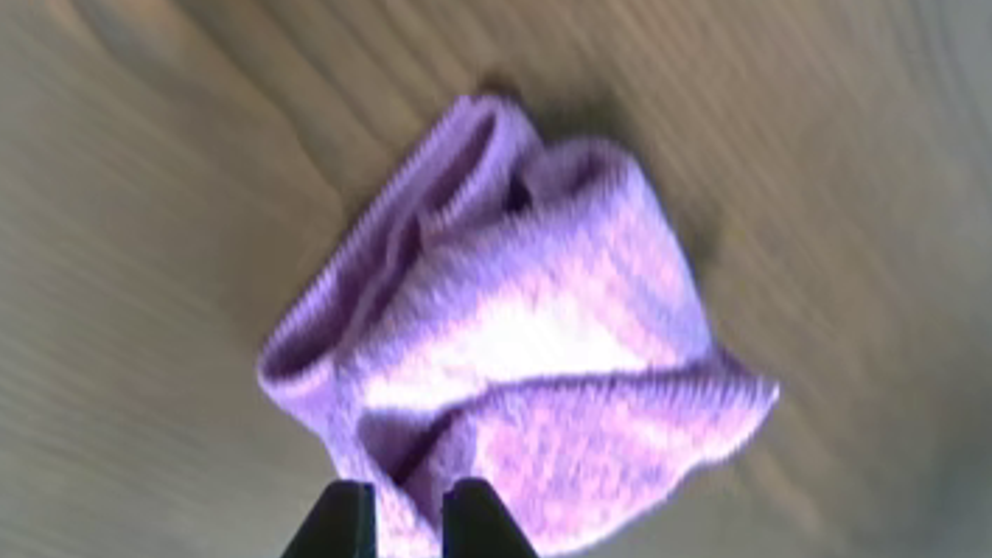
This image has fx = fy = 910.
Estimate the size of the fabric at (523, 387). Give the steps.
True size ≈ 13.2 cm
Opposite edges: (389, 185), (618, 528)
Size in the image = √((618 - 389)² + (528 - 185)²) = 412 px
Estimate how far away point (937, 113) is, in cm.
41.1
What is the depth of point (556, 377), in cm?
26.7
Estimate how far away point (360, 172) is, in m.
0.268
